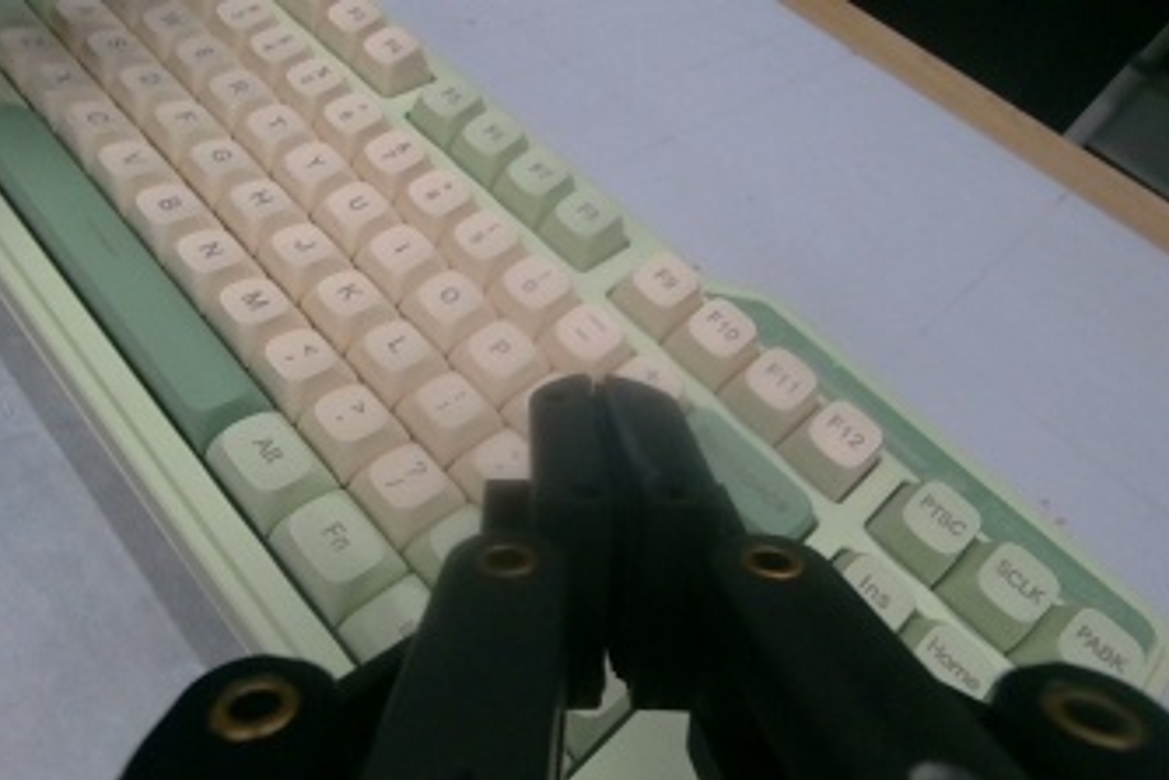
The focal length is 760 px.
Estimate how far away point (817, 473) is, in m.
0.172
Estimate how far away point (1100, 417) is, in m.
0.255
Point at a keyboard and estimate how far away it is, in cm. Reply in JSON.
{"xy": [302, 257], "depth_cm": 18.1}
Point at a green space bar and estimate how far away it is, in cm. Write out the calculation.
Location: (208, 393)
Edge pixels: (81, 292), (141, 245)
Size in pixels = sqrt((141 - 81)^2 + (292 - 245)^2) = 76 px
Physical size ≈ 1.7 cm
Depth = focal length * physical size / size in pixels = 760 * 1.7 / 76 = 17.0 cm
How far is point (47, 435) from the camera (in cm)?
17.4
